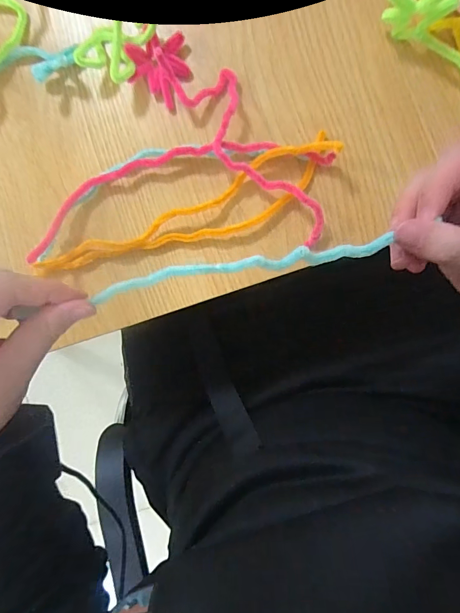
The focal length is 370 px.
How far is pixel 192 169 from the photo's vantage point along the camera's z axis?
313 mm

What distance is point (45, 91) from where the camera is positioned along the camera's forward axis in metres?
0.324

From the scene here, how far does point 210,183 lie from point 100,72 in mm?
136

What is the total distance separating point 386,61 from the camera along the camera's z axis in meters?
0.291

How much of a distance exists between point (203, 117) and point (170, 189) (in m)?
0.064

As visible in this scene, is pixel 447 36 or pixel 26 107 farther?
pixel 26 107

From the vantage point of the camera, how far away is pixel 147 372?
49.5cm

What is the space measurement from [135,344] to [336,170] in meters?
0.337

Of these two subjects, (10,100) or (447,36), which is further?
(10,100)

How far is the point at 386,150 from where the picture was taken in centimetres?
29.4

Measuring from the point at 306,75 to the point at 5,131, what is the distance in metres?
0.264

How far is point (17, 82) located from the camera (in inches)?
12.83

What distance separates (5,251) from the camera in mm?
337

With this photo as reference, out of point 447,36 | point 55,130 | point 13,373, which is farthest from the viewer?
point 55,130

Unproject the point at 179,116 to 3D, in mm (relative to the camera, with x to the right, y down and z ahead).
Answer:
(-42, -158, 313)

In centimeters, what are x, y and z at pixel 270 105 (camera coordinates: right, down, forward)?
(3.3, -16.3, 30.3)

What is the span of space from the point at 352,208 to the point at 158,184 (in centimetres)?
16.1

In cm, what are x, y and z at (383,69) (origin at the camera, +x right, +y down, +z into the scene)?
(12.0, -18.5, 29.2)

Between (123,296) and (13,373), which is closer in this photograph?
(13,373)

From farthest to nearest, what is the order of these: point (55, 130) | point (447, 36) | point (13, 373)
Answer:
point (55, 130) → point (447, 36) → point (13, 373)

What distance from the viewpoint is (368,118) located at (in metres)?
0.295

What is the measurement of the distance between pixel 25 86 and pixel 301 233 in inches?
10.67

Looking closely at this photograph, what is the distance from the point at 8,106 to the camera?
0.330m
